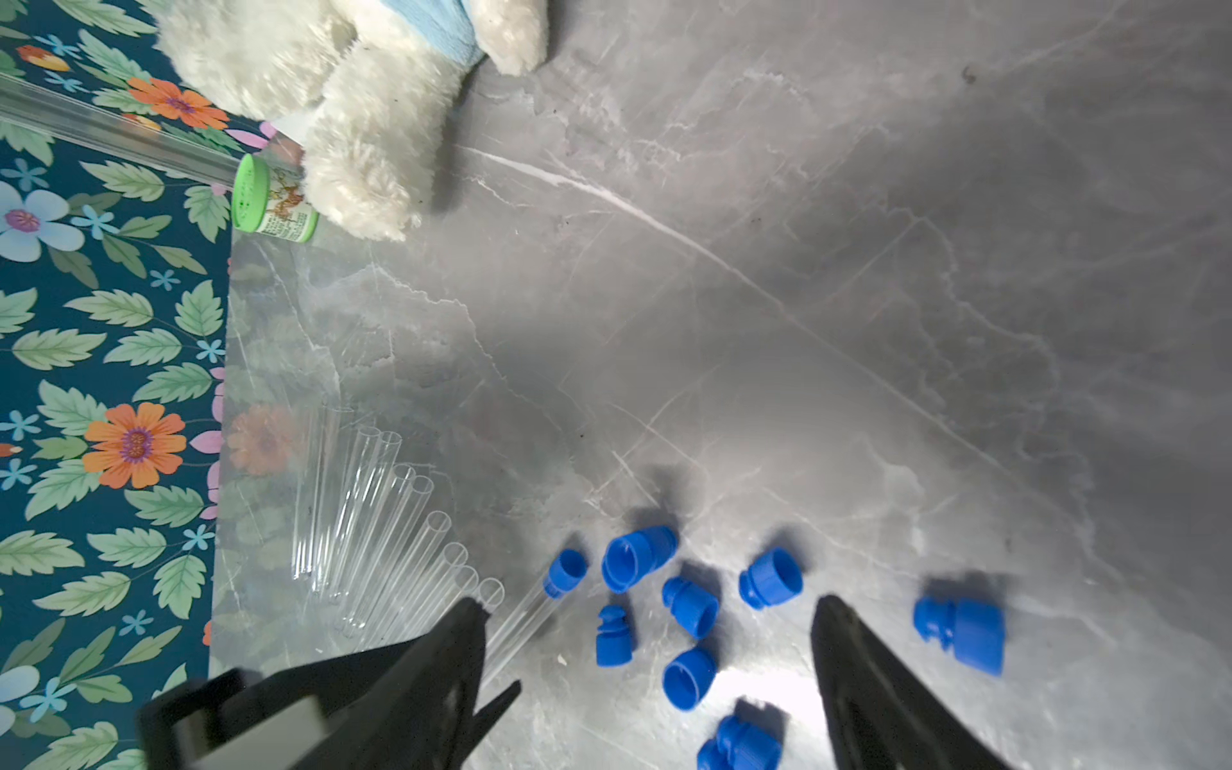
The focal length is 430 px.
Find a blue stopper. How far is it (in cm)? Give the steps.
Pixel: (772, 581)
Edges: (741, 596), (797, 565)
Size in pixels = √((797 − 741)² + (596 − 565)²) = 64 px
True size ≈ 2.3 cm
Depth = focal length × true size ÷ size in pixels = 430 × 2.3 ÷ 64 = 15.5 cm
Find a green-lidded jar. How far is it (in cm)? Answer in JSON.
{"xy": [271, 210], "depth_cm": 40.9}
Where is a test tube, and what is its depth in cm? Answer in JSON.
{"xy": [412, 487], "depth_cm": 30.5}
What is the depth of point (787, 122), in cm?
16.9
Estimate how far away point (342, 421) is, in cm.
37.9
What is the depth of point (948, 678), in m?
0.128
